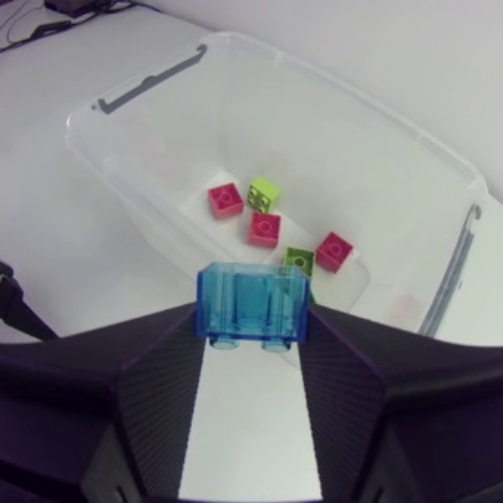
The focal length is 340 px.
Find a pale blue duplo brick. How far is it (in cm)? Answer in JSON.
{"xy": [255, 304], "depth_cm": 9.4}
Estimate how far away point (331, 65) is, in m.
0.536
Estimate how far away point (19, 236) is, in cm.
34.6
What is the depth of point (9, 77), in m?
0.530
